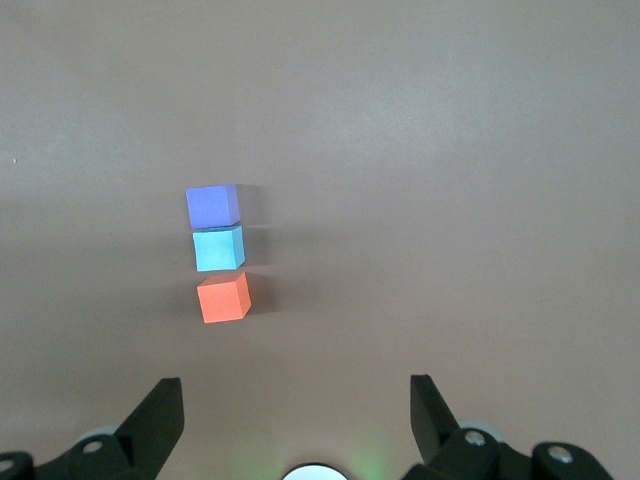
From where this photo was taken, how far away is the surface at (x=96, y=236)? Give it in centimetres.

About 65.2 cm.

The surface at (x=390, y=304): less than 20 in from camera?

No.

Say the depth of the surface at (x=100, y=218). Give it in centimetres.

About 64.5 cm.

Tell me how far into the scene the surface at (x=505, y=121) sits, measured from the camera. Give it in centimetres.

About 58.6 cm.

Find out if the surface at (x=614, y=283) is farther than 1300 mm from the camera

No.

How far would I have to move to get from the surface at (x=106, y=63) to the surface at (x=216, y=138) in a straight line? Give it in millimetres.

About 203 mm.

